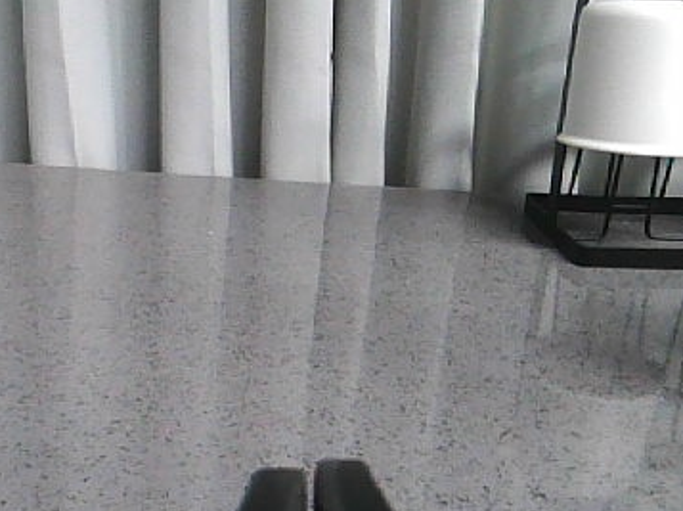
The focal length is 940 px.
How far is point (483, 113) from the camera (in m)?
0.775
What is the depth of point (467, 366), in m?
0.450
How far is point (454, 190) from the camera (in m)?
0.782
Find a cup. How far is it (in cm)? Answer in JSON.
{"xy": [649, 58], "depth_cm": 54.7}
